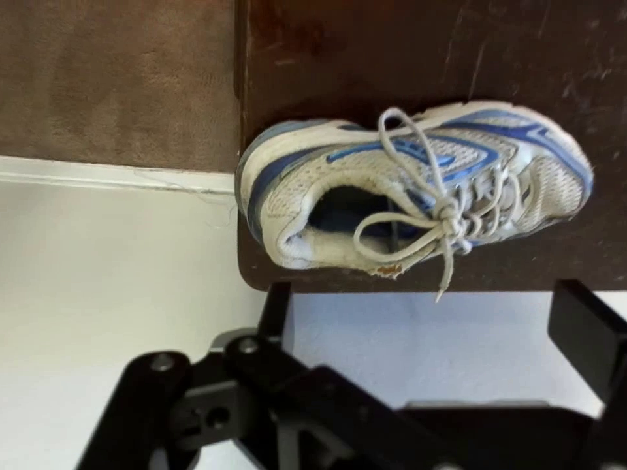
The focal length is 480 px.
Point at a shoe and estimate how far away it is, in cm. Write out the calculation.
Pixel: (333, 204)
Edges: (245, 216), (591, 188)
Apparent span = √((591 - 245)² + (216 - 188)²) = 347 px
Real span ≈ 25.9 cm
Depth = focal length · real span / apparent span = 480 · 25.9 / 347 = 35.8 cm
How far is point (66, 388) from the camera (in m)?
0.61
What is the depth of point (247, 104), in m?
0.34
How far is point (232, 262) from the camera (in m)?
0.92
